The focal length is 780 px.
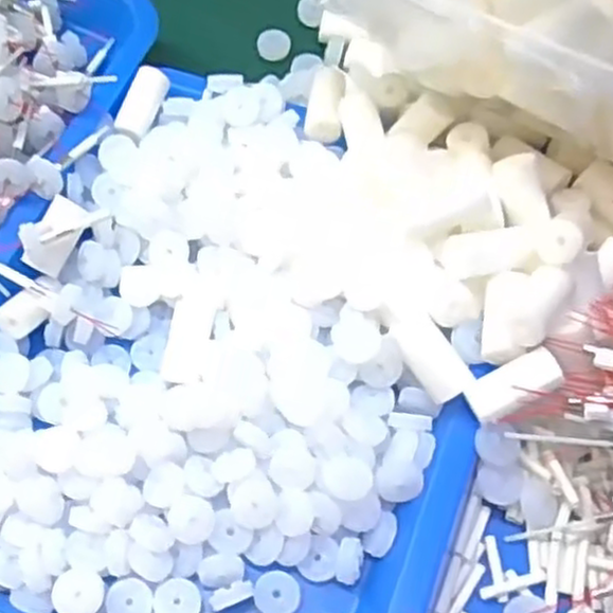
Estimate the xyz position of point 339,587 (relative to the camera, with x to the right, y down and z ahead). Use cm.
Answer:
(1.5, 12.7, 34.6)

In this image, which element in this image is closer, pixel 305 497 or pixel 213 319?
pixel 305 497

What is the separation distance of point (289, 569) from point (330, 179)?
0.200 metres

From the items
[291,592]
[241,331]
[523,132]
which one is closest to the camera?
[291,592]

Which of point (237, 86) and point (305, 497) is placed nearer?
point (305, 497)

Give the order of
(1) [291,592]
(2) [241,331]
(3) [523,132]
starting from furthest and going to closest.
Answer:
1. (3) [523,132]
2. (2) [241,331]
3. (1) [291,592]

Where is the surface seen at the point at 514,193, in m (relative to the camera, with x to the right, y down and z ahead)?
(0.097, -0.052, 0.393)

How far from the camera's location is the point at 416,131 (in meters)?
0.422

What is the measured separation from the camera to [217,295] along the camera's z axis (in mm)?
396

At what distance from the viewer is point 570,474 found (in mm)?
376

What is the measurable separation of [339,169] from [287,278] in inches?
2.66

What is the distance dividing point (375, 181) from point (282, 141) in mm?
60

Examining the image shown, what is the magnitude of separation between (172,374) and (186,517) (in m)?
0.075

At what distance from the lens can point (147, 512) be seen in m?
0.340

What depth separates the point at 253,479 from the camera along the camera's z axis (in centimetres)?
34.8

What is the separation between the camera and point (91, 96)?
1.464 ft

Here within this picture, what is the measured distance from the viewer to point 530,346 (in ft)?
1.153

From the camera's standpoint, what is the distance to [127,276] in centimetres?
40.7

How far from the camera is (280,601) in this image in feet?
1.112

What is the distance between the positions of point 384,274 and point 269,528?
13.5cm

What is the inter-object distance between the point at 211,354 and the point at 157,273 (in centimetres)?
5.6

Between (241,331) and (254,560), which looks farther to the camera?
(241,331)

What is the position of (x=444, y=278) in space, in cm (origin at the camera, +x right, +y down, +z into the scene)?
(6.3, -1.2, 37.9)
